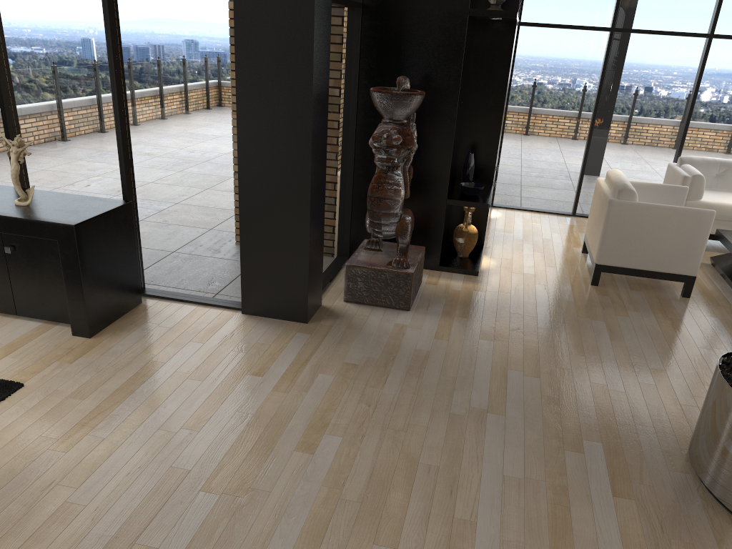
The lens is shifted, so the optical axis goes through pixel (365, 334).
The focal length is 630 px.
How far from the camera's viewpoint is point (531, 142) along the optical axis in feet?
24.3

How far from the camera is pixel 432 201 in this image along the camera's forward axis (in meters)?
5.30

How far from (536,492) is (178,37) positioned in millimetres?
3352

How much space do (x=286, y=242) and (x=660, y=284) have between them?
343 cm

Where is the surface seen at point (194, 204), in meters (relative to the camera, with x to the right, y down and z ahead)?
(-1.18, -0.89, 4.32)

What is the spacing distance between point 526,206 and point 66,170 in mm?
5253

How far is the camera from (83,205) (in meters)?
4.06

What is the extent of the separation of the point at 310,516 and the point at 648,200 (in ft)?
15.8

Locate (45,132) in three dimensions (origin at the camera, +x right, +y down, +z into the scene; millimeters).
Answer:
(-2206, -1393, 4343)

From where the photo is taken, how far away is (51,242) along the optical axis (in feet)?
12.7

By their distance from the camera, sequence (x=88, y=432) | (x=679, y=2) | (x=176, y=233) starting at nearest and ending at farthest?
(x=88, y=432)
(x=176, y=233)
(x=679, y=2)

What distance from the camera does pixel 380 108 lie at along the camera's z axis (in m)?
4.36

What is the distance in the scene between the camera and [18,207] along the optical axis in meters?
3.93

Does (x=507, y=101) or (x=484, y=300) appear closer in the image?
(x=484, y=300)

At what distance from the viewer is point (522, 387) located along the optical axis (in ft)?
12.4

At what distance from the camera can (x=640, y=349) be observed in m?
4.35

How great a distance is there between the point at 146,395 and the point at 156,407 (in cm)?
14

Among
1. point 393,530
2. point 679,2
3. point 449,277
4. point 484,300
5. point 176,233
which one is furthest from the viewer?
point 679,2

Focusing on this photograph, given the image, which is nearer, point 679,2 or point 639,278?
point 639,278

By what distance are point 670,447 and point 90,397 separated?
309 centimetres

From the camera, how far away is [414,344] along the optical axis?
420 cm

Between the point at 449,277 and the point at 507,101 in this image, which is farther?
the point at 507,101

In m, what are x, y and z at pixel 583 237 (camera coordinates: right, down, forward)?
(2.34, -1.05, 6.79)
